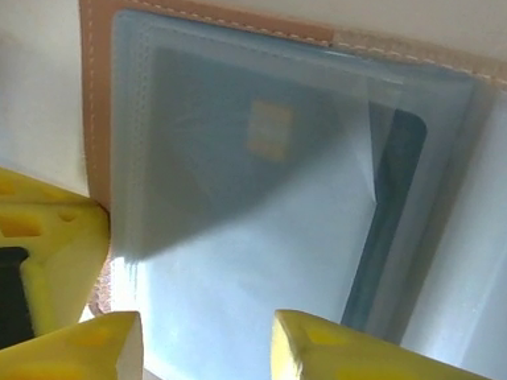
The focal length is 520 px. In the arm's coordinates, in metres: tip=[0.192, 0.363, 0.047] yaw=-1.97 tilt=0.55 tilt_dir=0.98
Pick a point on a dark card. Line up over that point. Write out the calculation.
Dark card: at (394, 189)
Spot straight below the gripper: (259, 278)
Gap right in the image ≈ 0.024 m
Gap up in the image ≈ 0.026 m
Image right, in the arm's axes = (cos(yaw), sin(yaw)) = (cos(-1.97), sin(-1.97)) = (-0.389, -0.921)
Image up, in the arm's axes = (-sin(yaw), cos(yaw)) = (0.921, -0.389)
Move = gap right · image right + gap up · image up = 0.024 · (-0.389, -0.921) + 0.026 · (0.921, -0.389) = (0.015, -0.032) m
Goal = tip + move = (0.192, 0.363) + (0.015, -0.032) = (0.207, 0.331) m
Length of the move = √(0.015² + (-0.032)²) = 0.035 m
Already lined up (within 0.02 m)? 0.035 ≥ 0.02, so no
